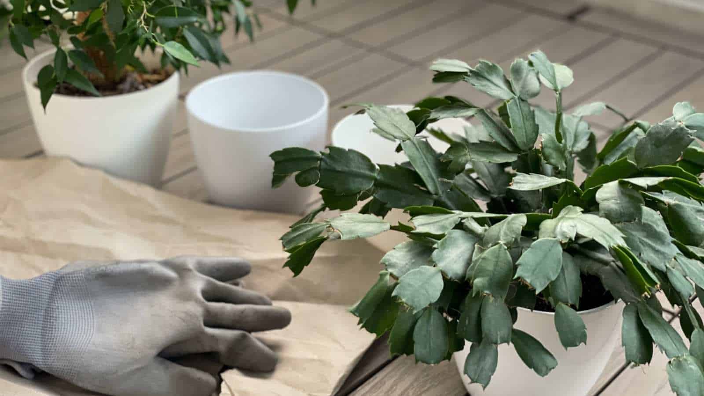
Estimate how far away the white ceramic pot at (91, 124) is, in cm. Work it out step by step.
Opposite edges: (21, 79), (177, 109)
Actual size ≈ 16.9 cm
Size in the image = sqrt((177 - 21)^2 + (109 - 79)^2) = 159 px
Focal length ≈ 1590 px
Depth = focal length * actual size / size in the image = 1590 * 16.9 / 159 = 169.0 cm
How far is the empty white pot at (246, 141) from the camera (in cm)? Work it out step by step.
Opposite edges: (188, 129), (328, 129)
Actual size ≈ 15.2 cm
Size in the image = 328 - 188 = 140 px
Depth = focal length * actual size / size in the image = 1590 * 15.2 / 140 = 172.6 cm
